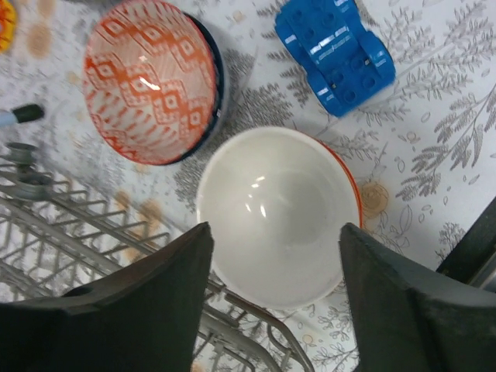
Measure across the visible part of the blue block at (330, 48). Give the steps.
Physical size: about 5.0 cm
Edge pixels: (302, 66), (364, 28)
Apparent size = sqrt((364 - 302)^2 + (66 - 28)^2) = 73 px
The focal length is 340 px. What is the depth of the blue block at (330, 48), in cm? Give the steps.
Distance = focal length * physical size / apparent size = 340 * 5.0 / 73 = 23.3 cm
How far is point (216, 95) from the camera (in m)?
0.233
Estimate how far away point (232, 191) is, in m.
0.255
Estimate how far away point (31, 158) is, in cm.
36.4
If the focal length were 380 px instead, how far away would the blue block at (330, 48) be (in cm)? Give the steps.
Distance = focal length * physical size / apparent size = 380 * 5.0 / 73 = 26.0 cm
